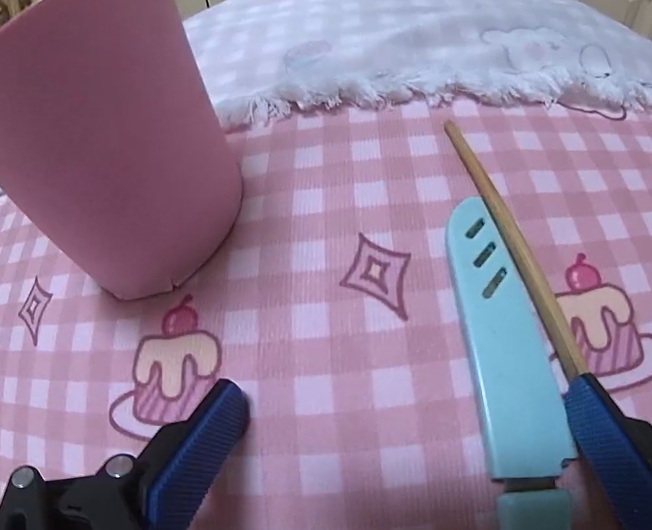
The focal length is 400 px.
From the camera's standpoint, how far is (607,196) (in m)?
0.135

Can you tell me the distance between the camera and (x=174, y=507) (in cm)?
7.3

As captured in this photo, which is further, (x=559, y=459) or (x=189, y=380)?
(x=189, y=380)

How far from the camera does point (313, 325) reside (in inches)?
5.04

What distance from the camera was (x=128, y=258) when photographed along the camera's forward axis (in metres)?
0.124

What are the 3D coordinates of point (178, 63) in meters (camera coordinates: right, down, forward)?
(-0.046, -0.058, 0.102)

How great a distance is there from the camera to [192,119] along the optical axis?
0.379 feet

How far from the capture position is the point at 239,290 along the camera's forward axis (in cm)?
13.8

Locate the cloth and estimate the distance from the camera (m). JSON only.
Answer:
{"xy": [304, 353], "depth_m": 0.124}

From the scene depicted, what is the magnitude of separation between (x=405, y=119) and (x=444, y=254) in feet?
0.237

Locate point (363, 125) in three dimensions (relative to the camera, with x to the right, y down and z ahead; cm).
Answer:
(1.5, -6.2, 17.0)

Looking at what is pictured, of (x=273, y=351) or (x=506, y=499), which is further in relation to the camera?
(x=273, y=351)

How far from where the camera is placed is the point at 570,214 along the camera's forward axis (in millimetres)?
133

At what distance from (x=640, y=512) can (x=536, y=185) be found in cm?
12.6

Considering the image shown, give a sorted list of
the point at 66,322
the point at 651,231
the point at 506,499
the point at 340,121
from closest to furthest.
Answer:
the point at 506,499
the point at 651,231
the point at 66,322
the point at 340,121

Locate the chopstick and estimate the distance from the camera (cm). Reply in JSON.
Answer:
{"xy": [520, 250], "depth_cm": 12.5}

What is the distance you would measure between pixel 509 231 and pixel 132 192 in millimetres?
125

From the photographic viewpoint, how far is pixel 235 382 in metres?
0.122

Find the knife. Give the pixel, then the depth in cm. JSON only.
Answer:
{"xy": [513, 392], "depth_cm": 10.2}

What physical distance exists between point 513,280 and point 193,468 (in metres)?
0.110
